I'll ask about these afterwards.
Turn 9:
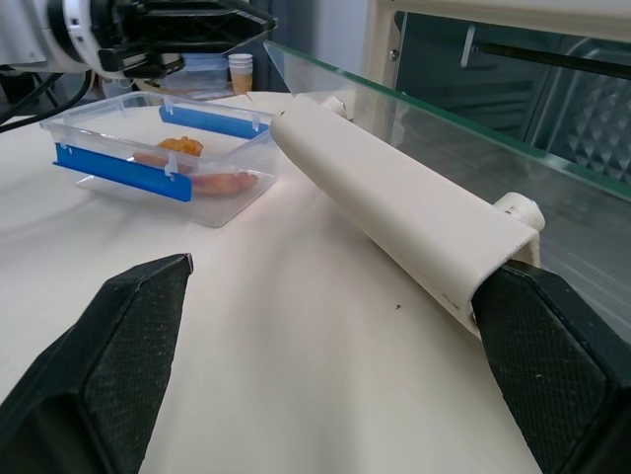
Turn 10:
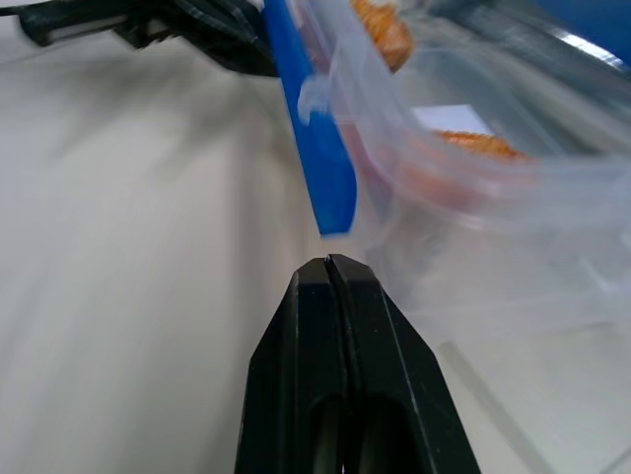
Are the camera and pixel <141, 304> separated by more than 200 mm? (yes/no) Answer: no
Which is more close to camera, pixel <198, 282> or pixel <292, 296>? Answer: pixel <292, 296>
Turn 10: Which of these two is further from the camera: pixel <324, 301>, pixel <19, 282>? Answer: pixel <19, 282>
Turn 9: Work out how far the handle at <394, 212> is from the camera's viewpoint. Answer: 116 mm
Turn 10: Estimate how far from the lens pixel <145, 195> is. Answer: 177 mm
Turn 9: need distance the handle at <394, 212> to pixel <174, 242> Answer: 239 mm
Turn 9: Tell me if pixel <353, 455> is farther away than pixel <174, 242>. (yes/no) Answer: no
